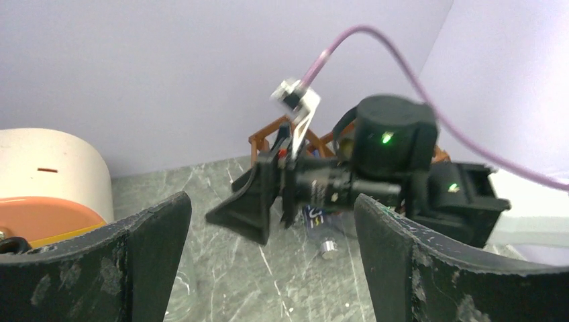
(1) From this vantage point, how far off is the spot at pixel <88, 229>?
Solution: 42.7 cm
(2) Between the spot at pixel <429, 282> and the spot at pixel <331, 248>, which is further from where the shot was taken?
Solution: the spot at pixel <331, 248>
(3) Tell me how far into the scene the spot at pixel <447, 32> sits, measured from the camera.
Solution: 83.6 cm
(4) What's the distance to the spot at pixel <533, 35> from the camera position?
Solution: 65.7 cm
